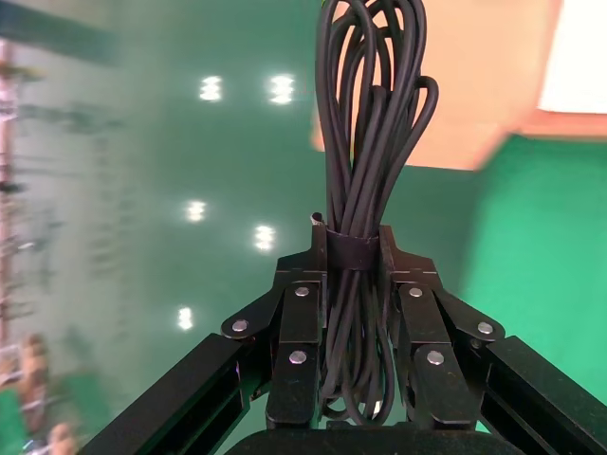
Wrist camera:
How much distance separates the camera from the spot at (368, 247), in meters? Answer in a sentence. The spot at (368, 247) is at a depth of 0.151 meters.
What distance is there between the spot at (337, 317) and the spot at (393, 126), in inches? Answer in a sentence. The distance of the spot at (337, 317) from the spot at (393, 126) is about 2.9 inches.
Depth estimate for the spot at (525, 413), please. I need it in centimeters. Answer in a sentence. The depth of the spot at (525, 413) is 8.8 centimeters.
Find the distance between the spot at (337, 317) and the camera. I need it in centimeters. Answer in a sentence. From the lens, the spot at (337, 317) is about 15.2 centimeters away.
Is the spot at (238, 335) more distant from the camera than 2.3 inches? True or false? True
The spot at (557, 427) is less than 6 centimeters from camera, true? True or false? False
